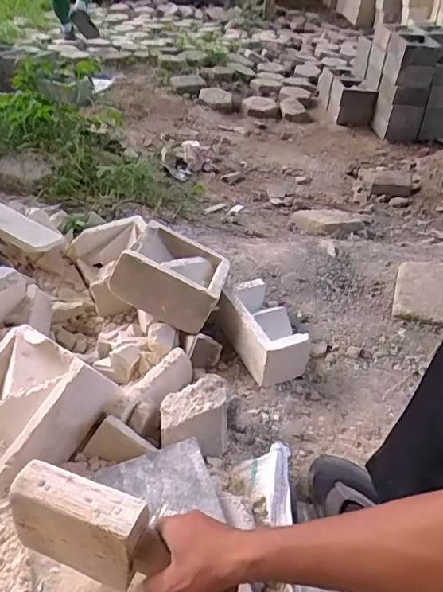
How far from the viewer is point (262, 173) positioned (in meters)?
2.169

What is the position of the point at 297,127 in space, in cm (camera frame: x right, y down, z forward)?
(42.4, -93.4, 260.3)

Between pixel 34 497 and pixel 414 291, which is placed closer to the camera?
pixel 34 497

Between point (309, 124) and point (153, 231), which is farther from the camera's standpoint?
point (309, 124)

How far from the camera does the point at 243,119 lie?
101.36 inches

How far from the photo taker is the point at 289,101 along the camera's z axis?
2.734 metres

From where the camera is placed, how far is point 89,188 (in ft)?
4.726

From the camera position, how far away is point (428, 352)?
96.1 cm

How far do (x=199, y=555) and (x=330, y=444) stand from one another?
0.418 metres

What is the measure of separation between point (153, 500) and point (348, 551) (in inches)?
13.66

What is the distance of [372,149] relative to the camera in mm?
2555

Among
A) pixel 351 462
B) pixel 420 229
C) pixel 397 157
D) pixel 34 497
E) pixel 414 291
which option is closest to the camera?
pixel 34 497

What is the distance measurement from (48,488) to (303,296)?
736 mm

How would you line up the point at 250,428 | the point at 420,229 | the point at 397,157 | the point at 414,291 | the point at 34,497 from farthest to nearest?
the point at 397,157 → the point at 420,229 → the point at 414,291 → the point at 250,428 → the point at 34,497

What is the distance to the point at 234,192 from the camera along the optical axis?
2025 millimetres

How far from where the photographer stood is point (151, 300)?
2.986 ft

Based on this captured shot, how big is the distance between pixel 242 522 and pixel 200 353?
1.114 ft

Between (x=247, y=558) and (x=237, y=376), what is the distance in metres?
0.506

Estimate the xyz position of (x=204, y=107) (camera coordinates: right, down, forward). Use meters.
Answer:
(-0.091, -1.040, 2.608)

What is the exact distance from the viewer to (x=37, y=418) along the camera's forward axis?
71.1 centimetres

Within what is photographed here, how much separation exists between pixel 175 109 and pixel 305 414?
82.40 inches

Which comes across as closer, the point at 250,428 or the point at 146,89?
the point at 250,428

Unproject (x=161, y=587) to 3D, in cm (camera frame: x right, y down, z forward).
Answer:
(-5.9, 28.4, 47.0)
